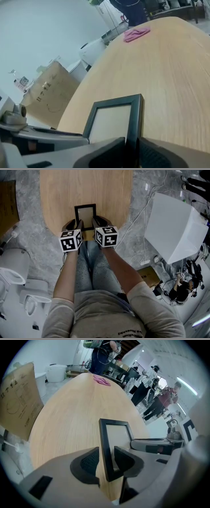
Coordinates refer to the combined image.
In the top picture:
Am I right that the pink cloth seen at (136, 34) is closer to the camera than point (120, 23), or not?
Yes.
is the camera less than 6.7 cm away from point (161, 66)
No.
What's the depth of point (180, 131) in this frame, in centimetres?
Roughly 6.3 cm.
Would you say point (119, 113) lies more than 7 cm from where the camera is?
Yes.
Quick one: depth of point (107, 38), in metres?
Roughly 2.650 m.
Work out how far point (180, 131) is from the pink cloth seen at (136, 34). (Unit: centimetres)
Roughly 45.2 cm.
